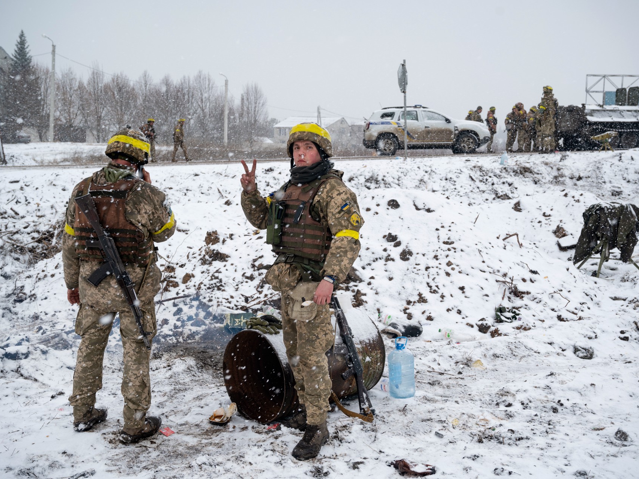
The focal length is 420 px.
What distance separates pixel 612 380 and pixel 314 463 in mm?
3115

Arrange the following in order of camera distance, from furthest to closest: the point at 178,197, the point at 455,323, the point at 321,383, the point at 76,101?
the point at 76,101 → the point at 178,197 → the point at 455,323 → the point at 321,383

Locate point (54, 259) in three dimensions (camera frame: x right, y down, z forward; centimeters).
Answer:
(-484, 36, 778)

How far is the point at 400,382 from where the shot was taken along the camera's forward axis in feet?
12.8

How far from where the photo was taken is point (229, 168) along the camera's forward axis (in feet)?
34.6

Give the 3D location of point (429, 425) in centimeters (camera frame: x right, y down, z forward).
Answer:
(87, 148, 329)

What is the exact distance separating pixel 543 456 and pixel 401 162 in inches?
365

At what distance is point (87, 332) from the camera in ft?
10.4

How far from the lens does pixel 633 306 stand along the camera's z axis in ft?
20.1

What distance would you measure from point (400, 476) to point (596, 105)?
1777cm

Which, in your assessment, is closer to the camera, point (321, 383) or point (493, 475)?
point (493, 475)

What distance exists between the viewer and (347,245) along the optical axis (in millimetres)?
2745

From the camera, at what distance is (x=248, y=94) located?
57.1 meters

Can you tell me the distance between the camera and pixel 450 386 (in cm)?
412

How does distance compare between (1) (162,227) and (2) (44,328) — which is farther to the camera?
(2) (44,328)

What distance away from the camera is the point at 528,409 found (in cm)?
347

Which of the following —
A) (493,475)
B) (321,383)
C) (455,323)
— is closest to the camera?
(493,475)

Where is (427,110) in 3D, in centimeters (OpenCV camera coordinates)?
(377, -449, 1442)

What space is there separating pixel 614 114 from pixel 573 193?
8569 millimetres

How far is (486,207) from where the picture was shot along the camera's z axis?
9547 millimetres

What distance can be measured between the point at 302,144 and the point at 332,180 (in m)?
0.37

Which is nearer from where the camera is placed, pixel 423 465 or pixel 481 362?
pixel 423 465

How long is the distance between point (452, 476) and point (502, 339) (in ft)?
9.99
